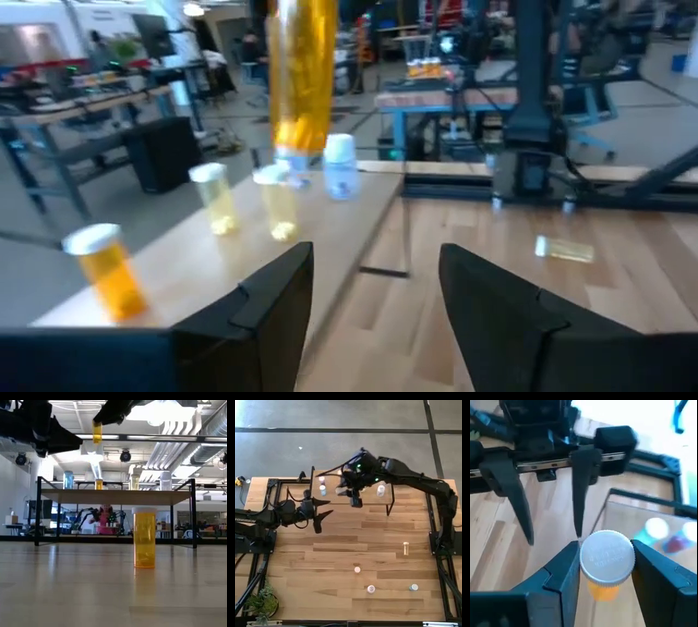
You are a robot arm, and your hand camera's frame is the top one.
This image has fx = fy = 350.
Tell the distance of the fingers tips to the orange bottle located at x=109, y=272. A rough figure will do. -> About 21 centimetres straight-line.
